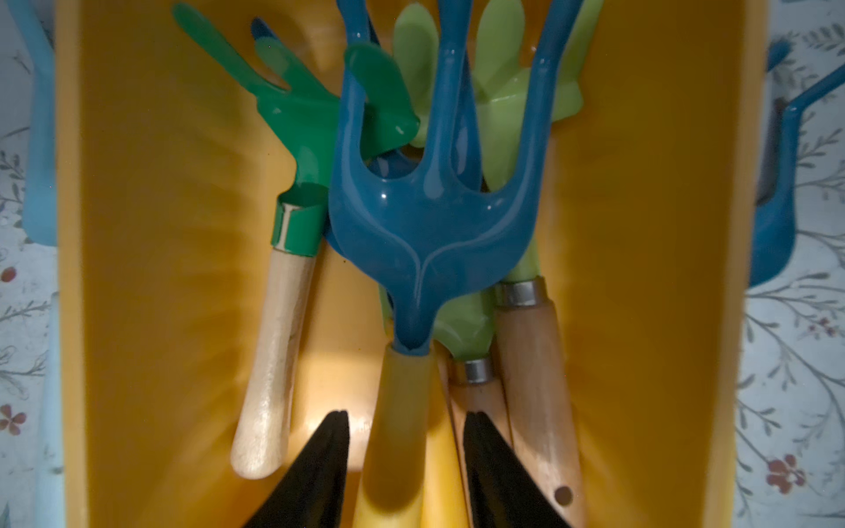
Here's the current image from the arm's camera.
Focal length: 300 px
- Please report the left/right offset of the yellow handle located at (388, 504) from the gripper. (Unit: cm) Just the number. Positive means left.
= 0.6
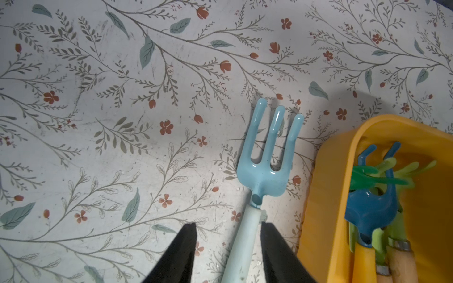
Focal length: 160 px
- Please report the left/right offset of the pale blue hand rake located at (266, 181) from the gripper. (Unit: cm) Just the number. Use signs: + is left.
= -4.8
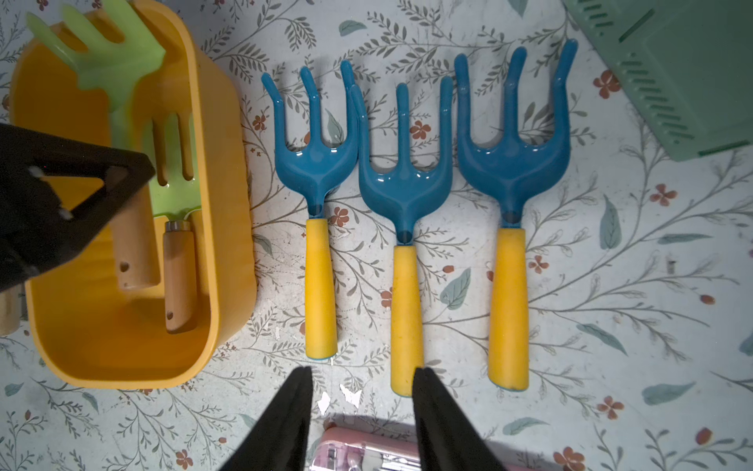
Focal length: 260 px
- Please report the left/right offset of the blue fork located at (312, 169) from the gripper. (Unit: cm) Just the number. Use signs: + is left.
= 4.6
